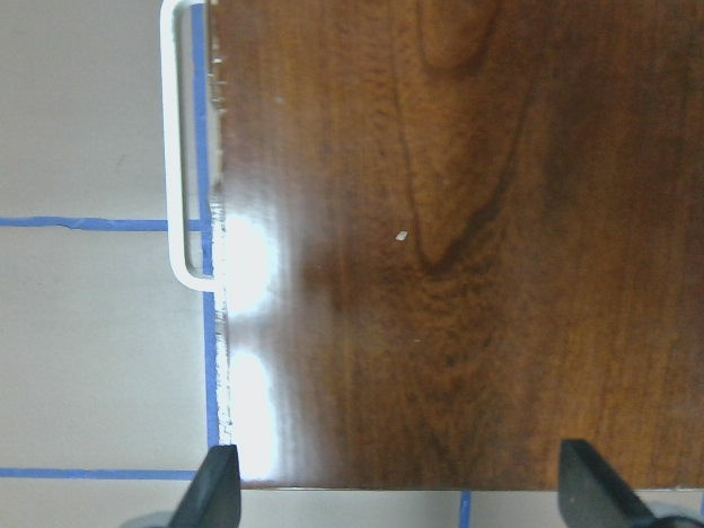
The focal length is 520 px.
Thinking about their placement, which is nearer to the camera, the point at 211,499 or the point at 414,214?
the point at 211,499

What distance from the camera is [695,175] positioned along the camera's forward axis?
0.244 m

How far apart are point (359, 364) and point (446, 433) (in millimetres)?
58

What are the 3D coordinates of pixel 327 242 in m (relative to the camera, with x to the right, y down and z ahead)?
(-0.011, -0.010, 0.246)

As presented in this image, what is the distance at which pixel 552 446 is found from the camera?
0.268 m

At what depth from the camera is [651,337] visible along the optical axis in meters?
0.258

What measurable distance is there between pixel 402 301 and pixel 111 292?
0.319 metres

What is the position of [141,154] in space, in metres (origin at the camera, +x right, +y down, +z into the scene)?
(-0.178, -0.093, 0.445)

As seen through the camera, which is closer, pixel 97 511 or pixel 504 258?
pixel 504 258

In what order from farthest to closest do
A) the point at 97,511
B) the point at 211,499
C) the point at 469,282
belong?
the point at 97,511 → the point at 469,282 → the point at 211,499

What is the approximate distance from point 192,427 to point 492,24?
16.53 inches

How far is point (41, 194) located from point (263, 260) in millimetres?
308

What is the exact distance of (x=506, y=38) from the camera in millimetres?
232

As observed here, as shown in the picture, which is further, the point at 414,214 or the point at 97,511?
the point at 97,511

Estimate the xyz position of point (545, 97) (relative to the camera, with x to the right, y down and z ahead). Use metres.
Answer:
(0.088, -0.076, 0.237)

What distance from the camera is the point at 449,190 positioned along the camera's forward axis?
24.3 centimetres

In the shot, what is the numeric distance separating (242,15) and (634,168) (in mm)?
191

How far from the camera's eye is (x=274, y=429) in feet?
0.859

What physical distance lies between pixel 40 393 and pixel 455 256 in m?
0.424

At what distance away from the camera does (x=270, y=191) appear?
0.241 m

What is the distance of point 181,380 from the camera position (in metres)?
0.480

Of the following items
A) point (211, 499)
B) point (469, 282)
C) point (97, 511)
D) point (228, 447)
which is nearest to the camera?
point (211, 499)

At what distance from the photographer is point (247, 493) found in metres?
0.502
